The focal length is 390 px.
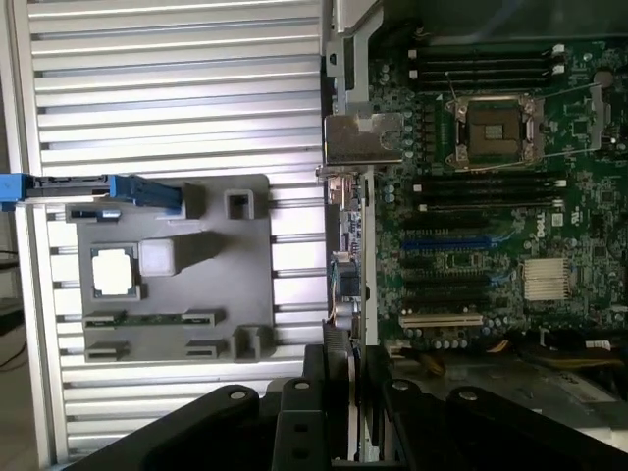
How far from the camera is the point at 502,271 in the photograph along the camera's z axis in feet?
1.349

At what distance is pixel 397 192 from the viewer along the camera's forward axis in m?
0.409

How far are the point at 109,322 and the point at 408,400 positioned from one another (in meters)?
0.406

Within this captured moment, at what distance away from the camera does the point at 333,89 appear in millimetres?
402

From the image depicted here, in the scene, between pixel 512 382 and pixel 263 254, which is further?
pixel 263 254

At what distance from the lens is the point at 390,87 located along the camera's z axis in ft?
1.320

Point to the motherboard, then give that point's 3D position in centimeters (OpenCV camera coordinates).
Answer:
(491, 236), at (18.9, -0.3, 40.8)

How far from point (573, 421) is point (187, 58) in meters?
0.492

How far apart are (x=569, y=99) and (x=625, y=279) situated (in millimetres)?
199

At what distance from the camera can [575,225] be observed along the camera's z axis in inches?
16.01

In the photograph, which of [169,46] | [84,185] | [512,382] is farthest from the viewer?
[169,46]

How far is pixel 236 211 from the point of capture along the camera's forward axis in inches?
15.83

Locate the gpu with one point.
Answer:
[355,246]

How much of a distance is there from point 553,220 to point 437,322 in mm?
165

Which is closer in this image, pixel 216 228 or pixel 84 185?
pixel 84 185

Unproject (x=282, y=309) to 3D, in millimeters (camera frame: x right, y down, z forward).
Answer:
(-36, 79, 441)

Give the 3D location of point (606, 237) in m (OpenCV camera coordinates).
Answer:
(0.313, -0.002, 0.407)

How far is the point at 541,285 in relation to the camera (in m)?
0.402

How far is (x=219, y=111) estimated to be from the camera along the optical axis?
42.8cm
